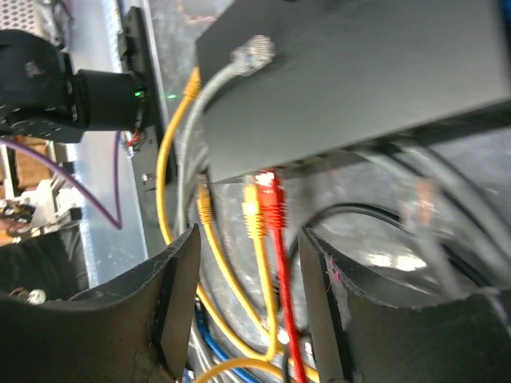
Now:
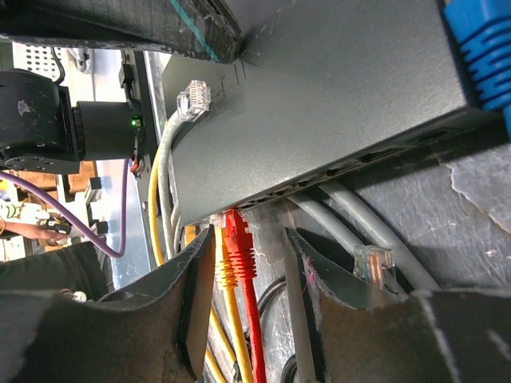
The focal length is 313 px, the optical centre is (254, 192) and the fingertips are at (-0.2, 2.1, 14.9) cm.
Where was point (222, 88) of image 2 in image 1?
[281, 45]
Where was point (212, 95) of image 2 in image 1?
[276, 49]
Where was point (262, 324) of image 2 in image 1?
[291, 267]
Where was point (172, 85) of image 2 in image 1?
[214, 46]
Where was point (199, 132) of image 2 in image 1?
[246, 89]
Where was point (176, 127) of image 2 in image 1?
[223, 82]
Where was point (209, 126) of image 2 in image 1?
[261, 82]
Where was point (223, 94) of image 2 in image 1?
[282, 50]
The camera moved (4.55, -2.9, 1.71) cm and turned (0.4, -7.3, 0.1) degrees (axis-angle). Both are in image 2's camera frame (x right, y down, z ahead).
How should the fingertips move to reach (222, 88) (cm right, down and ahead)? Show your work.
In image 1: (281, 45)
Lens distortion: small
Without the rotation = (281, 45) rotated by (-0.4, 7.3, -0.1) degrees = (321, 45)
Disparity in x = 321 - 222 = 99 px
Pixels from centre = 321 - 254 = 67 px
Depth = (focal length · move right - pixels from centre · move ahead) / disparity = (313 · 4.55 - 67 · 1.71) / 99 = (1424.15 - 114.57) / 99 = 1309.58 / 99 = 13.2 cm
Right of the camera = (x - centre x) · depth / focal length = (222 - 254) · 13.2 / 313 = -1.3 cm
Down from the camera = (y - centre y) · depth / focal length = (88 - 192) · 13.2 / 313 = -4.4 cm
Offset = (right, down, depth) - fingertips = (-1.3, -4.4, 13.2) - (-0.2, 2.1, 14.9) = (-1.1, -6.5, -1.7) cm
Between the fingers? no
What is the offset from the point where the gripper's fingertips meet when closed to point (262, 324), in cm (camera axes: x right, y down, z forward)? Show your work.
In image 1: (291, 267)
Lens distortion: small
Without the rotation = (291, 267) rotated by (-0.4, 7.3, -0.1) degrees = (333, 271)
Disparity in x = 333 - 262 = 71 px
Pixels from centre = 333 - 254 = 79 px
Depth = (focal length · move right - pixels from centre · move ahead) / disparity = (313 · 4.55 - 79 · 1.71) / 71 = (1424.15 - 135.09) / 71 = 1289.06 / 71 = 18.2 cm
Right of the camera = (x - centre x) · depth / focal length = (262 - 254) · 18.2 / 313 = 0.5 cm
Down from the camera = (y - centre y) · depth / focal length = (324 - 192) · 18.2 / 313 = 7.7 cm
Offset = (right, down, depth) - fingertips = (0.5, 7.7, 18.2) - (-0.2, 2.1, 14.9) = (0.7, 5.6, 3.3) cm
Between the fingers? no
